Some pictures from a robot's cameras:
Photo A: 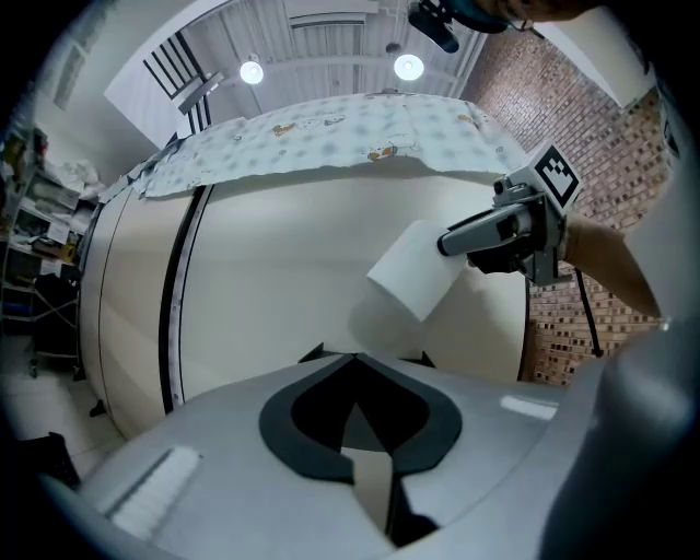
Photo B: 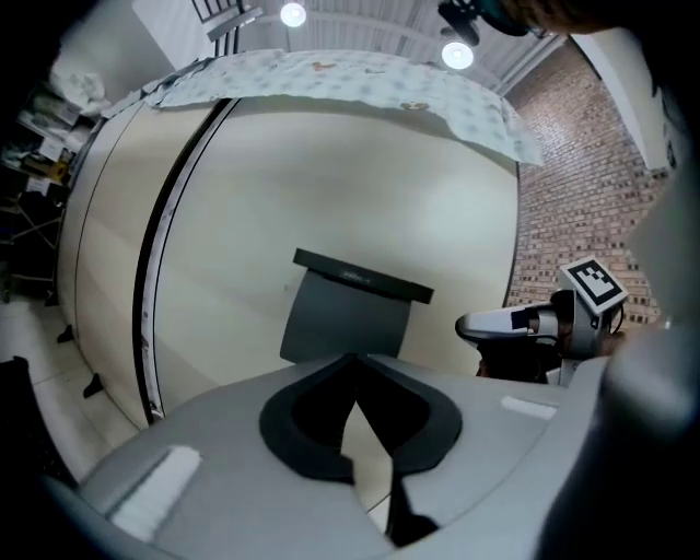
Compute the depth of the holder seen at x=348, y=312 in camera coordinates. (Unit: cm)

~17.8cm

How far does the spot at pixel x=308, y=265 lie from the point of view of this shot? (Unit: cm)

~18.5cm

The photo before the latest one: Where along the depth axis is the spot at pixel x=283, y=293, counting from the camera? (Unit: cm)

~31.8cm

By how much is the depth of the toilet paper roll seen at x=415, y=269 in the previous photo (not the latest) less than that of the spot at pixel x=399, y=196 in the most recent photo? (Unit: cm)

11.7cm

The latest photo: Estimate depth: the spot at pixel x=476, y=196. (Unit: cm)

~28.2cm

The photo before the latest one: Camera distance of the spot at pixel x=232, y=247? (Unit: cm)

~36.6cm

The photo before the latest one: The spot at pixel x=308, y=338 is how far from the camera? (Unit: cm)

~29.4cm

